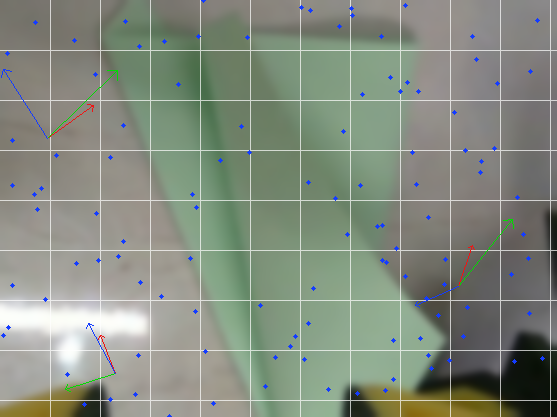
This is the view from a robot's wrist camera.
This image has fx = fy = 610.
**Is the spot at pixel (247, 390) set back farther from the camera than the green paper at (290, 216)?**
Yes.

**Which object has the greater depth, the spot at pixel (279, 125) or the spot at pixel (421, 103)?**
The spot at pixel (421, 103).

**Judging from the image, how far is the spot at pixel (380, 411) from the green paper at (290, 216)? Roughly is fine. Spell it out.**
Sixty-seven millimetres.

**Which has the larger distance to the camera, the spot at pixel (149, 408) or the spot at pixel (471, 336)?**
The spot at pixel (471, 336).

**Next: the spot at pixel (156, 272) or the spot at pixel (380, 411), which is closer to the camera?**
The spot at pixel (380, 411).

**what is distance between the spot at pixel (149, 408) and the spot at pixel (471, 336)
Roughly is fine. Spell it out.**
One hundred thirty-five millimetres.

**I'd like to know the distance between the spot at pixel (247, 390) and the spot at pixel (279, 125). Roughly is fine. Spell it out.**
Eighty-five millimetres.

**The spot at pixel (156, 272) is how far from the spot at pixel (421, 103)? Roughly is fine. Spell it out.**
Eighty-nine millimetres.

